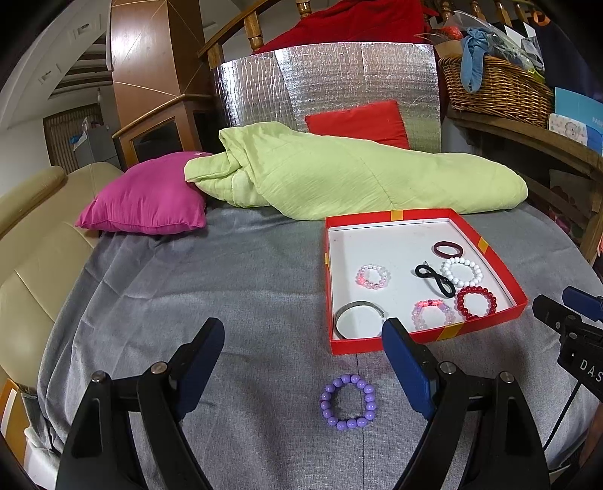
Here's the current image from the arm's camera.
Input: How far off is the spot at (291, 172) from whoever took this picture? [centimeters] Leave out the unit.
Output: 45.0
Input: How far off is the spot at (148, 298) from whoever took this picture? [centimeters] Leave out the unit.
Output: 38.1
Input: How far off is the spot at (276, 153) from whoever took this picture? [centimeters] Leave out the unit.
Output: 46.5
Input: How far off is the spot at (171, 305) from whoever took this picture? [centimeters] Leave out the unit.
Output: 34.8
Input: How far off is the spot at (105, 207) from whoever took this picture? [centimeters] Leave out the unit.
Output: 43.5
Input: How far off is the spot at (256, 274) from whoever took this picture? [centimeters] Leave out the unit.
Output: 38.2
